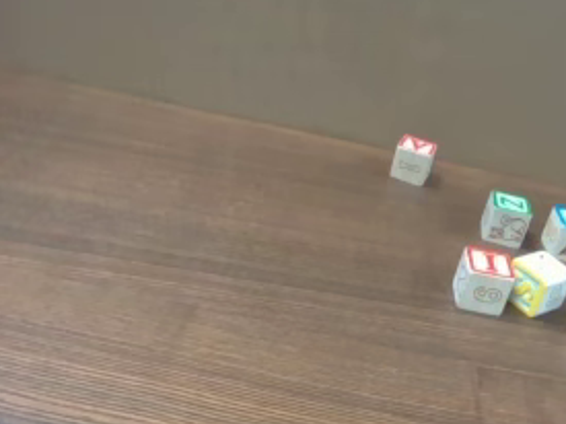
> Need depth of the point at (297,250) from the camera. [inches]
I'd estimate 18.1 in.
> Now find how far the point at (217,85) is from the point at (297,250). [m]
The distance is about 0.233 m.
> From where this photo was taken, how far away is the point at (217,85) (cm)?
Depth: 62.9 cm.
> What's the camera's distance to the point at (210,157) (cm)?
The camera is 55.9 cm from the point at (210,157).
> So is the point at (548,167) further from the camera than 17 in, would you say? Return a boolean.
true
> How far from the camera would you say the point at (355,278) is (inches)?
17.3 in or so.
